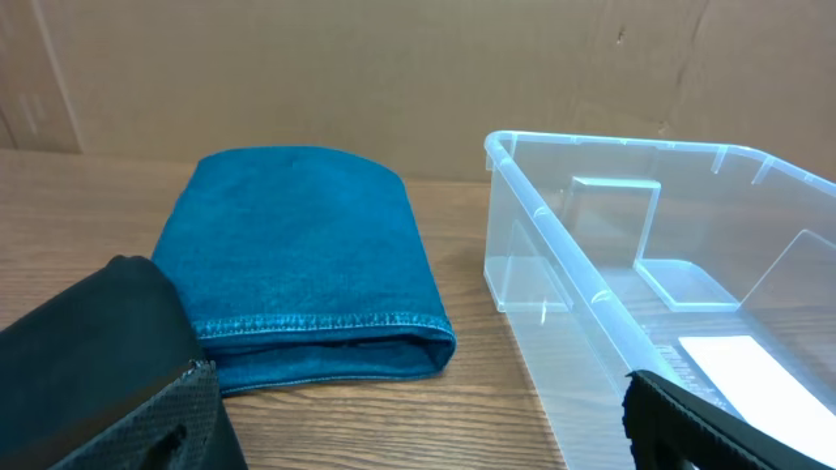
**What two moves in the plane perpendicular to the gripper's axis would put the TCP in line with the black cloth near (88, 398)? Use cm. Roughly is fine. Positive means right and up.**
(-16, -8)

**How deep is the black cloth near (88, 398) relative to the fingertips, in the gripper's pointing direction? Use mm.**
73

